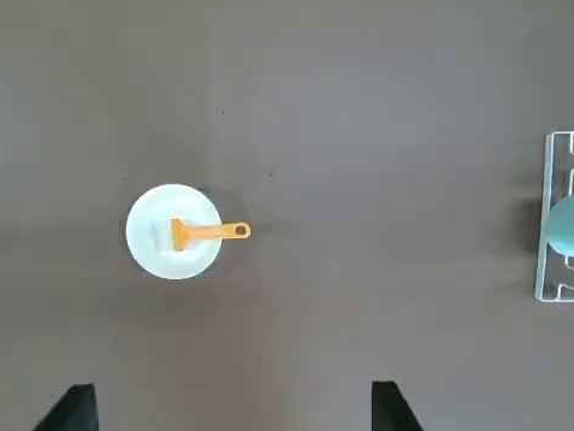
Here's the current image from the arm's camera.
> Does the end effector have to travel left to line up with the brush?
yes
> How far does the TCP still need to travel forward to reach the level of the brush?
432 mm or so.
